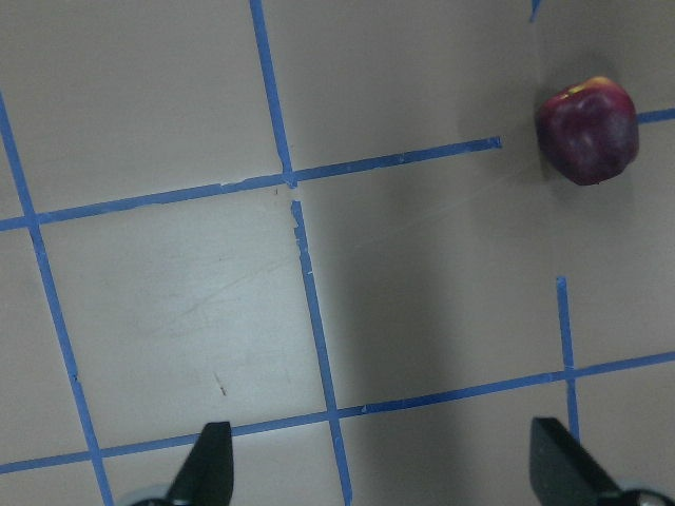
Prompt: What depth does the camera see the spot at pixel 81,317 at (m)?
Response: From the viewpoint of this photo, the spot at pixel 81,317 is 0.462 m away.

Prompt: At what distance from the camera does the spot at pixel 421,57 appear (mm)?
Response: The spot at pixel 421,57 lies at roughly 431 mm from the camera.

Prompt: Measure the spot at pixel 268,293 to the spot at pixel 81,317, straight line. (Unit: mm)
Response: The spot at pixel 268,293 and the spot at pixel 81,317 sit about 178 mm from each other.

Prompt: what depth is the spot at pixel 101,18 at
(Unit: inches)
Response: From where the picture was taken, the spot at pixel 101,18 is about 16.4 in away.

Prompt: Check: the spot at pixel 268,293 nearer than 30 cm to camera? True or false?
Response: False

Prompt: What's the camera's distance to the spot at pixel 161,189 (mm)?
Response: In this image, the depth of the spot at pixel 161,189 is roughly 444 mm.

